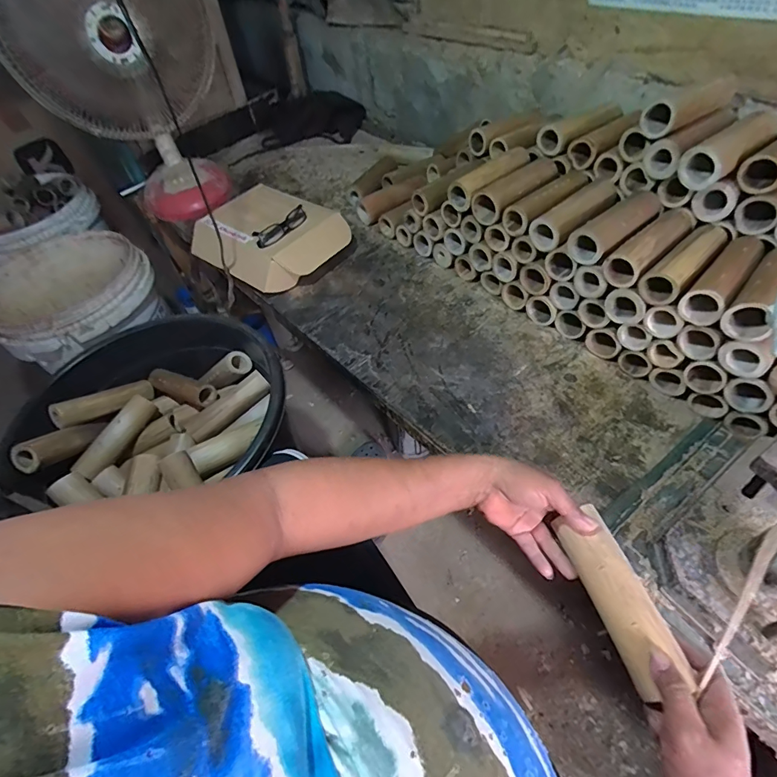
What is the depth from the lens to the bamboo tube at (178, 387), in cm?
87.5
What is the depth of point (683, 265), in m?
0.597
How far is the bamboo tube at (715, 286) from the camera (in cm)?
59.5
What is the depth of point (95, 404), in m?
0.826
